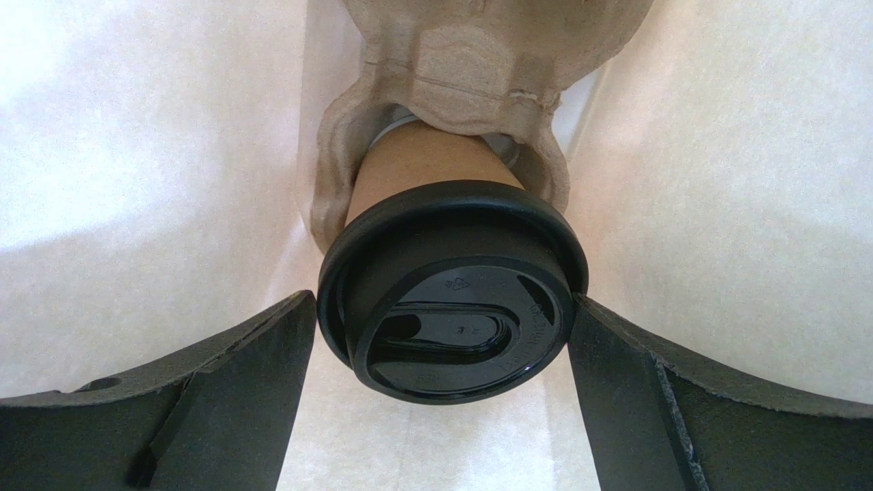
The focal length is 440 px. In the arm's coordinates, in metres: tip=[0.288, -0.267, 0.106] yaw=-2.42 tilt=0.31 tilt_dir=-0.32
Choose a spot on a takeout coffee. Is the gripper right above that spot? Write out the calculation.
Takeout coffee: pixel (451, 318)
Spot straight below the gripper: (440, 306)
Error right in the picture ≈ 0.005 m
Error up in the picture ≈ 0.009 m (as if seen from straight overhead; perspective puts the point's pixel below the landing spot)
Picture right, in the arm's axes = (cos(yaw), sin(yaw)) = (cos(-2.42), sin(-2.42)) = (-0.751, -0.661)
Picture up, in the arm's axes = (-sin(yaw), cos(yaw)) = (0.661, -0.751)
Move = error right * picture right + error up * picture up = 0.005 * (-0.751, -0.661) + 0.009 * (0.661, -0.751) = (0.002, -0.010) m
Goal = tip + move = (0.288, -0.267) + (0.002, -0.010) = (0.290, -0.277) m
Length of the move = sqrt(0.002^2 + (-0.010)^2) = 0.010 m
Lined up (within 0.02 m)? 0.010 < 0.02, so yes
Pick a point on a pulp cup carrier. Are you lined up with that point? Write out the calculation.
Pulp cup carrier: pixel (472, 61)
Spot straight below the gripper: (440, 306)
Error right in the picture ≈ 0.001 m
Error up in the picture ≈ 0.066 m
Picture right, in the arm's axes = (cos(yaw), sin(yaw)) = (cos(-2.42), sin(-2.42)) = (-0.751, -0.661)
Picture up, in the arm's axes = (-sin(yaw), cos(yaw)) = (0.661, -0.751)
Move = error right * picture right + error up * picture up = 0.001 * (-0.751, -0.661) + 0.066 * (0.661, -0.751) = (0.043, -0.050) m
Goal = tip + move = (0.288, -0.267) + (0.043, -0.050) = (0.331, -0.317) m
Length of the move = sqrt(0.043^2 + (-0.050)^2) = 0.066 m
Lined up (within 0.02 m)? 0.066 >= 0.02, so no
